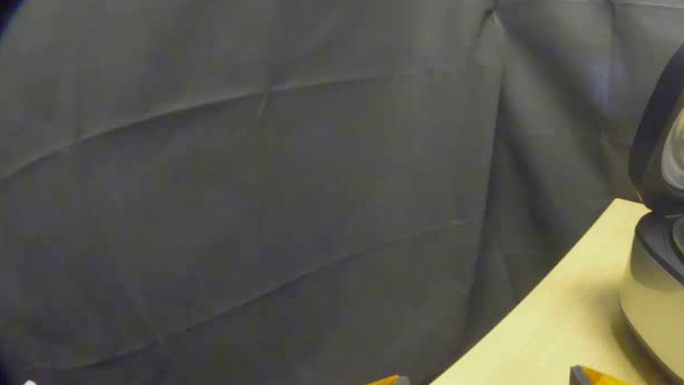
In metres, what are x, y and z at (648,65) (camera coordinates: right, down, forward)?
(0.677, -0.376, 0.568)

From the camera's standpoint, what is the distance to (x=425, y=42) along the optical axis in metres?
0.74

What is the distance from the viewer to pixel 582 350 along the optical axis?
0.33 metres

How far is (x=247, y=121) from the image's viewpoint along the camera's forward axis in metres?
0.62

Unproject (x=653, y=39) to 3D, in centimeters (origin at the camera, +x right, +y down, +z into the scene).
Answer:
(67.3, -45.0, 53.8)

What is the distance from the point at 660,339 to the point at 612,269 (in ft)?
0.86

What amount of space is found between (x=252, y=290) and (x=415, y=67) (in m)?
0.62

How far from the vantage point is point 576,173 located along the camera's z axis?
814 mm

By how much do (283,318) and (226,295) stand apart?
0.14 meters

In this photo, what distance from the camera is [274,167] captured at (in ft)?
2.17

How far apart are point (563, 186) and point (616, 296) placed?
534 mm

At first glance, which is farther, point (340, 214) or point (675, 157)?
point (340, 214)

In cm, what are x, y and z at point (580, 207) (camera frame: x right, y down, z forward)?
(65.0, 4.2, 82.9)

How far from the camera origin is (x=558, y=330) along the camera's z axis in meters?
0.38

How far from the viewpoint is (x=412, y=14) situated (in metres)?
0.71

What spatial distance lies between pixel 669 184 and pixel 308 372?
0.84 meters

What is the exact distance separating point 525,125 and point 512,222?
1.182 ft

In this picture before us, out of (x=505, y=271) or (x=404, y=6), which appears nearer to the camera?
(x=404, y=6)

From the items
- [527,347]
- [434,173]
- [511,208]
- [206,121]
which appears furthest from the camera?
[511,208]

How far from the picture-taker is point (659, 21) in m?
0.51

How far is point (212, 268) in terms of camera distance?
638 mm

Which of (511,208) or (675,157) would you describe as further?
(511,208)

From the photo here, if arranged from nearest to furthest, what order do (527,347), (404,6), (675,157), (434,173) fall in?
(675,157)
(527,347)
(404,6)
(434,173)
